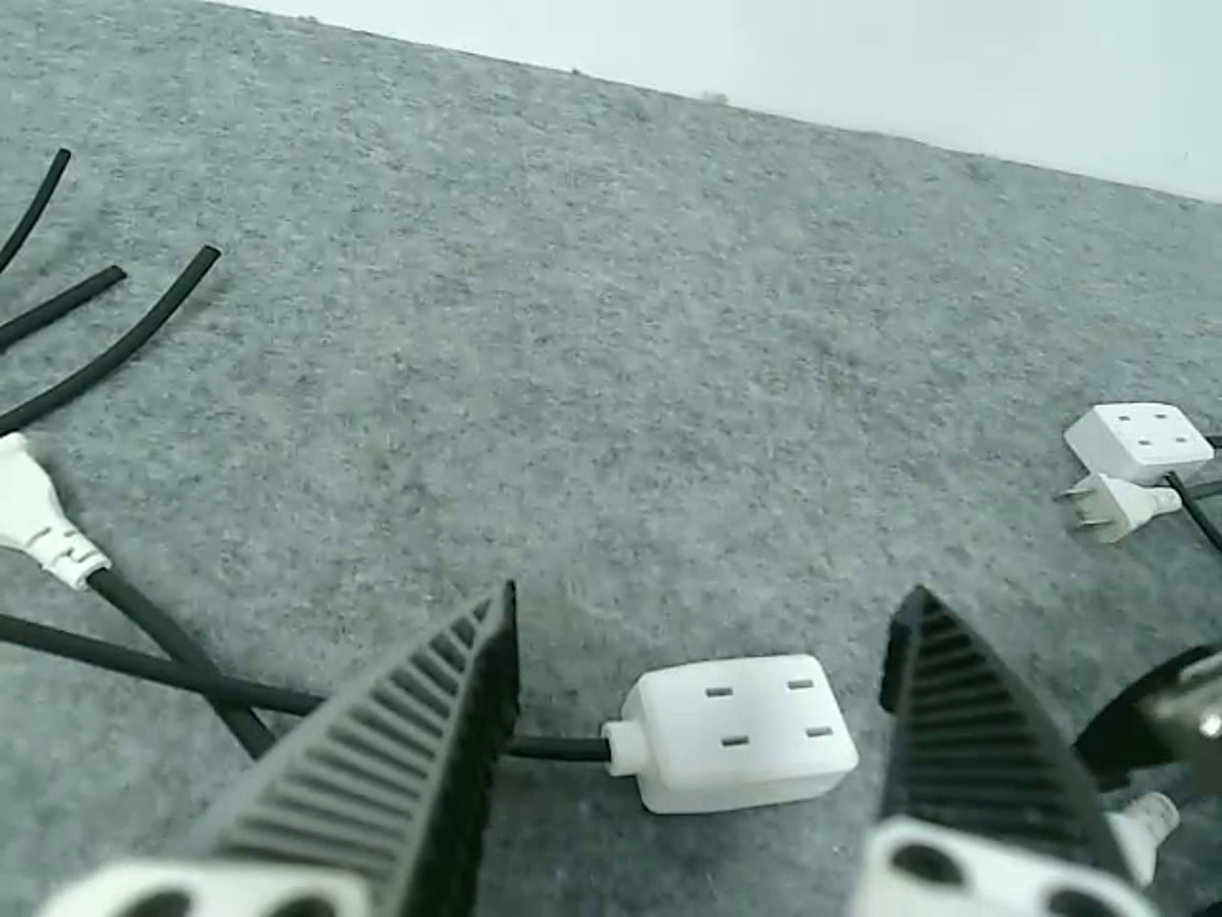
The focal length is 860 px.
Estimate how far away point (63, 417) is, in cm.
21.9
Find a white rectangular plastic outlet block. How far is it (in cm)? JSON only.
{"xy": [736, 730], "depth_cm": 19.2}
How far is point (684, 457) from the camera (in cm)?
27.1
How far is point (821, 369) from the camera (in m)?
0.322
